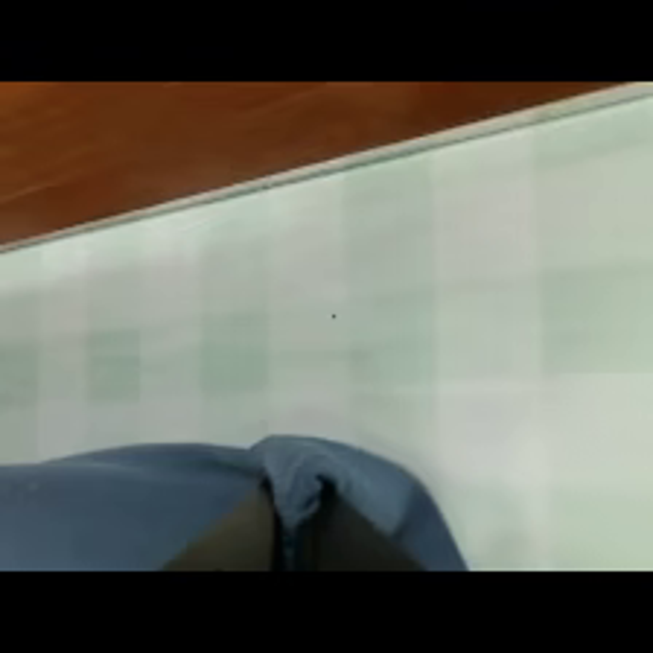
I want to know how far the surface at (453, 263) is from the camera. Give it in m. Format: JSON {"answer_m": 0.27}
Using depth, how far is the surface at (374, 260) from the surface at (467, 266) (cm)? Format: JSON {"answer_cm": 4}
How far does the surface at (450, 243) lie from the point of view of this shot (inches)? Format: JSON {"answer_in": 11}
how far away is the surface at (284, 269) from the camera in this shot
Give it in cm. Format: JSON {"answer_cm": 31}
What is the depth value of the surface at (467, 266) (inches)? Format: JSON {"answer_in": 11}
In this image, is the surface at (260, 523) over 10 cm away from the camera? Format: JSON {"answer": true}
